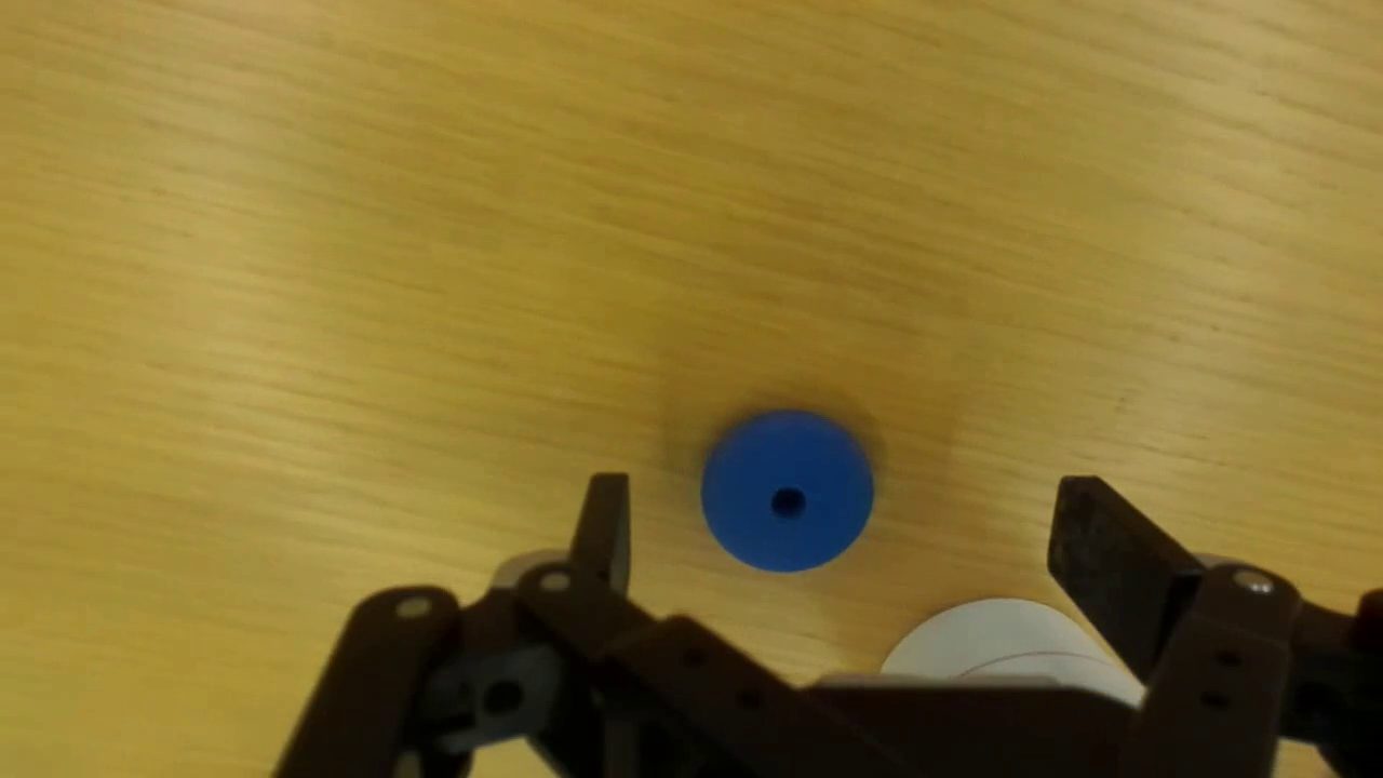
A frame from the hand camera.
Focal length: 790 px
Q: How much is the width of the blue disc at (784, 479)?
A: 38 millimetres
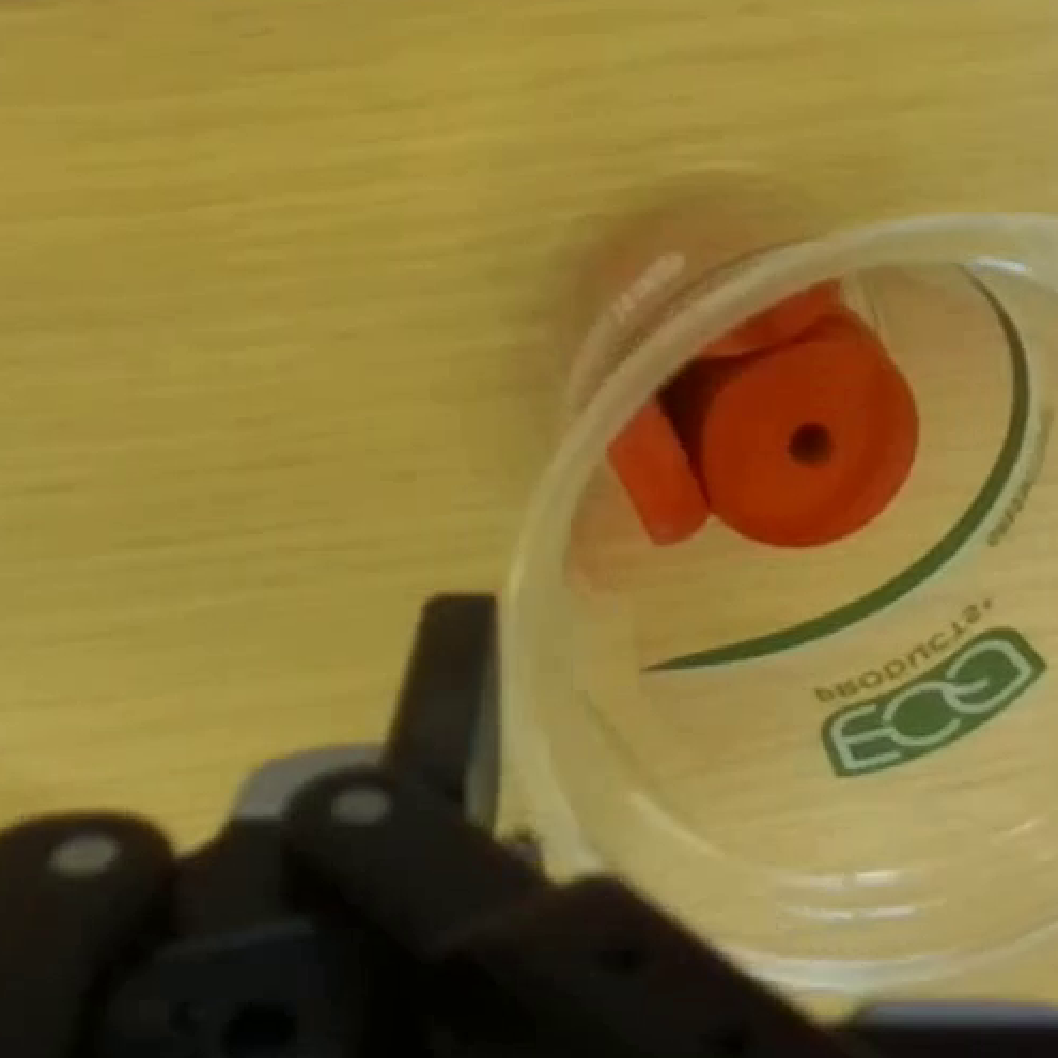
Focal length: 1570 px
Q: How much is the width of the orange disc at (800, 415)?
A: 36 millimetres
